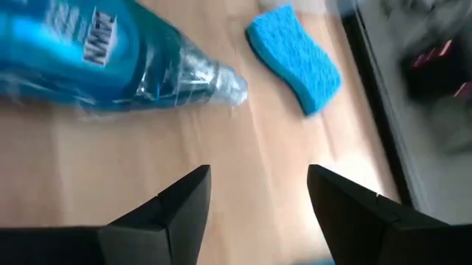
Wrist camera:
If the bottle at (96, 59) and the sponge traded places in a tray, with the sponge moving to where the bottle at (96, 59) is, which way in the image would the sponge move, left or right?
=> Left
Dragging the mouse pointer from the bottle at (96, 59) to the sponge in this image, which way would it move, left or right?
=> Right
